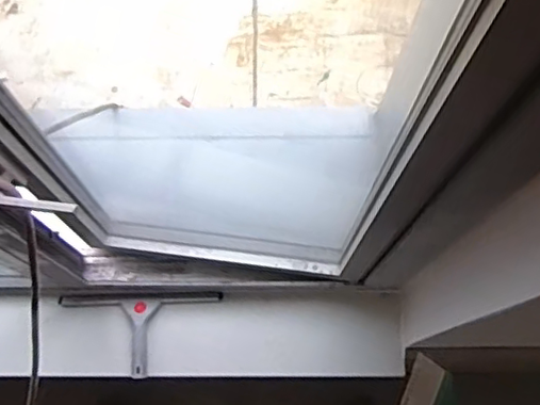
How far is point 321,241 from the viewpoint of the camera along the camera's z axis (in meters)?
1.512

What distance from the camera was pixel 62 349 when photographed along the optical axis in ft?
4.661

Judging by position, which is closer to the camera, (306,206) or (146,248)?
(146,248)

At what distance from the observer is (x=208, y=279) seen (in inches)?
54.60

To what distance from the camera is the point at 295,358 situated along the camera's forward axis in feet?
4.940

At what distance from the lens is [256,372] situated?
1492 mm

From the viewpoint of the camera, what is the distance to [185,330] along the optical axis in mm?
1445

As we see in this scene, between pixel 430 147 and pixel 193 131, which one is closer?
pixel 430 147

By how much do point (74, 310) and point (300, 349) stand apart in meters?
0.528

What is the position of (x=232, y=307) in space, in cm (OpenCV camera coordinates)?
(-8.6, 24.2, 147.5)

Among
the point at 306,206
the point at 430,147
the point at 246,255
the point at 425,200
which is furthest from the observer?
the point at 306,206

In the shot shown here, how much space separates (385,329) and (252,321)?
30.8cm

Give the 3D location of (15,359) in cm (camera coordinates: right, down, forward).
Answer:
(-58.9, 36.4, 146.3)

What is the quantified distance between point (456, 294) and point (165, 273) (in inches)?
24.24

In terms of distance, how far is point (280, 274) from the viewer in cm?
138.3

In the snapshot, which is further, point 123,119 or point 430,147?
point 123,119

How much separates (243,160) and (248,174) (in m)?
0.037

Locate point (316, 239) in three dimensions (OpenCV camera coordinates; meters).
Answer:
(0.111, 0.087, 1.520)

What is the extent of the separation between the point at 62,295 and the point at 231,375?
426mm

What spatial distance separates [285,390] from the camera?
2.143 meters

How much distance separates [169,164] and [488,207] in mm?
879

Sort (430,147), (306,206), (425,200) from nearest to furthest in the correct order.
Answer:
1. (430,147)
2. (425,200)
3. (306,206)

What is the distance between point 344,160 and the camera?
4.960ft
